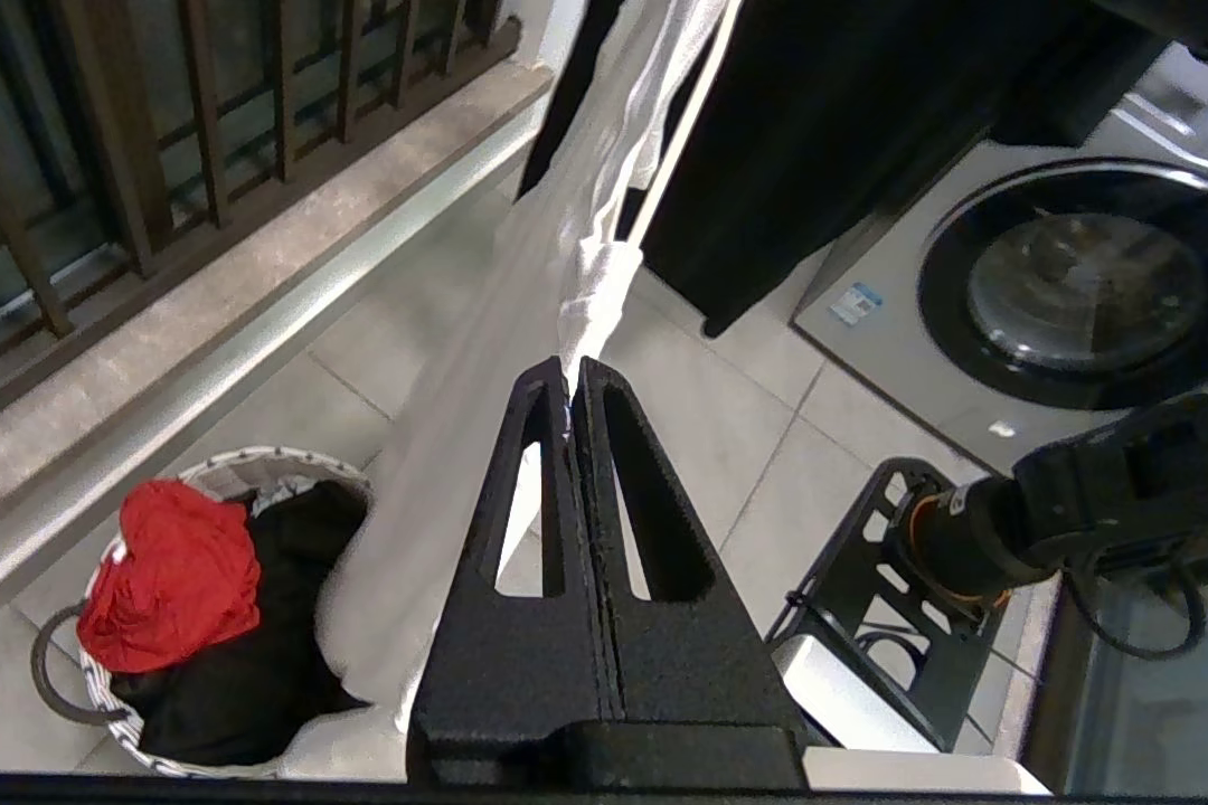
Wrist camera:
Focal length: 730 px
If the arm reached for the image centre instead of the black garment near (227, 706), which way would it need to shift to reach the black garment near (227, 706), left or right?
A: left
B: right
A
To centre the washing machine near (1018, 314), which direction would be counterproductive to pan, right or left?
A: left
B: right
A
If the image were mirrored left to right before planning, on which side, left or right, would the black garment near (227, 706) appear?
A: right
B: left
A
